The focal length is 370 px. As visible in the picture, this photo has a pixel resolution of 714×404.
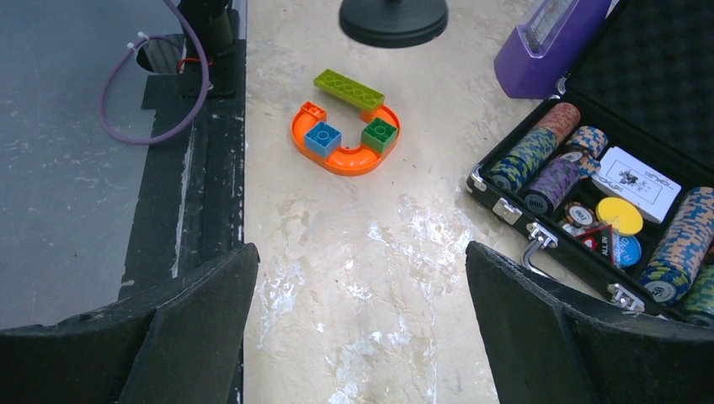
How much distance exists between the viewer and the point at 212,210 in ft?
1.31

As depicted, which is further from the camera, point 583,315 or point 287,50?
point 287,50

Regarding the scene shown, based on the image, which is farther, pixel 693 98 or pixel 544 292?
pixel 693 98

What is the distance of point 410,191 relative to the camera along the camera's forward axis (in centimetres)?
43.8

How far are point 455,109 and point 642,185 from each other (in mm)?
250

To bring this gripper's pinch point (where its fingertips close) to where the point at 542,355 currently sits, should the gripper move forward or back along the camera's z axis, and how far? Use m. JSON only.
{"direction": "back", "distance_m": 0.063}

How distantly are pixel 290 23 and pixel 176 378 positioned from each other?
2.036 ft

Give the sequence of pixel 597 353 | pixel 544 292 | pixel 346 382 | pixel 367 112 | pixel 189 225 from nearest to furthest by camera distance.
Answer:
1. pixel 597 353
2. pixel 544 292
3. pixel 346 382
4. pixel 189 225
5. pixel 367 112

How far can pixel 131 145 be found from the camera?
431 millimetres

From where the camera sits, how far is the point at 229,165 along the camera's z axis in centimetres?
43.3

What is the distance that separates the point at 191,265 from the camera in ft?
1.19

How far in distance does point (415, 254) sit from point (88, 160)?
38.7cm

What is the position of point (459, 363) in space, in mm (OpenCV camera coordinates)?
(89, 146, 340)

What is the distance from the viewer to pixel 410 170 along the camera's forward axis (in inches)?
17.91

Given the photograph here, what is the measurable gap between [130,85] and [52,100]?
9.0cm

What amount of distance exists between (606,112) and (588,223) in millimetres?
174

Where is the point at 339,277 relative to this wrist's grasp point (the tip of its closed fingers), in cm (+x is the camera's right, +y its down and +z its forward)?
(-2.3, 4.6, 22.6)

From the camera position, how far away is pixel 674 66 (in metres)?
0.43

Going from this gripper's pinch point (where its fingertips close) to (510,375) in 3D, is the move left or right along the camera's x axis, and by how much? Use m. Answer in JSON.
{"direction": "right", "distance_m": 0.044}

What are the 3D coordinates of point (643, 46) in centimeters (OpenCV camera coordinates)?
(34.2, -19.6, 44.1)

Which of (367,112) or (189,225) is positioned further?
(367,112)

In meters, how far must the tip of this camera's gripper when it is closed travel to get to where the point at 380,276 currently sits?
0.24

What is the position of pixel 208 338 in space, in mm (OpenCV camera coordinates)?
(-43, 36, 100)

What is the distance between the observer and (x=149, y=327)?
0.07m

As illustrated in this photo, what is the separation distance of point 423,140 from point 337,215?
16.3 cm

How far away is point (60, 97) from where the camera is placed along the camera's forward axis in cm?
46.1

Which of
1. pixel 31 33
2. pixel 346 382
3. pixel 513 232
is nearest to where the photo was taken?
pixel 346 382
